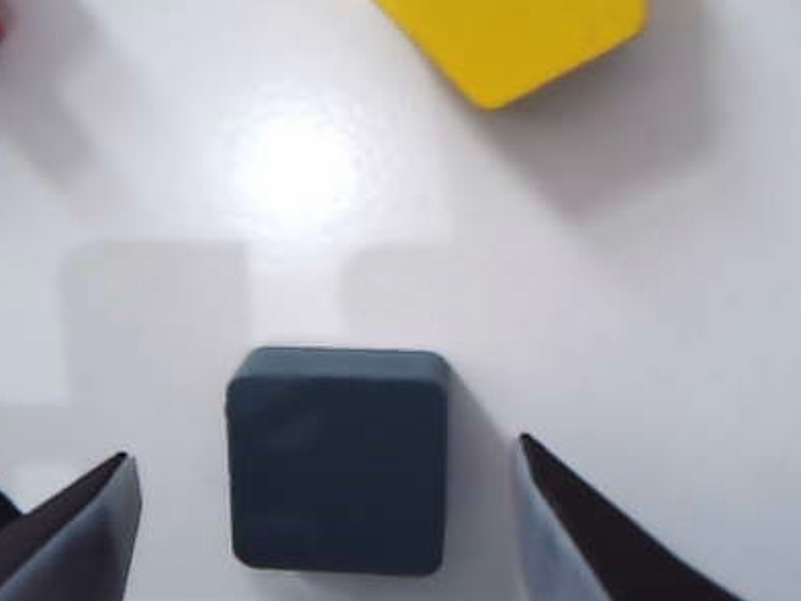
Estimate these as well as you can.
gripper aperture needed for the cube, in cm? Roughly is fine. Leave out the unit.
3
Work out how far the cube is from the camera's viewpoint. [cm] Roughly is fine. Leave out the unit.
13
What is the depth value of the white worktop, in cm? Roughly is fine. Leave out the unit.
14
